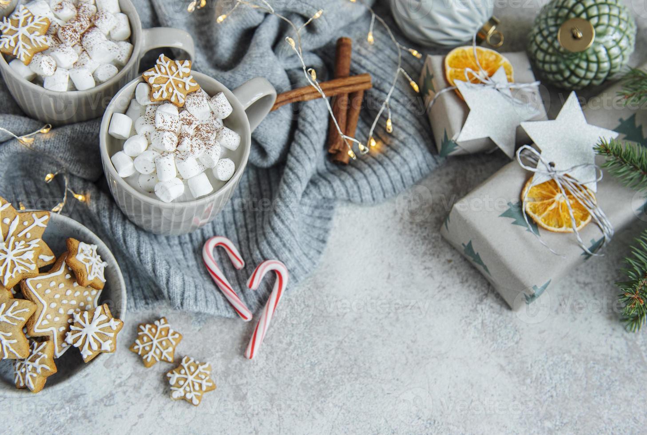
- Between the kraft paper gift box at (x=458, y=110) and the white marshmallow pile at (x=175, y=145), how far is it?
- 208 millimetres
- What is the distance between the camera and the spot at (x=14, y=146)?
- 559 millimetres
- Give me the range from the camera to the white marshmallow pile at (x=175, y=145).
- 517 millimetres
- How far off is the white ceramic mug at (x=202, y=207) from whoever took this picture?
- 534 millimetres
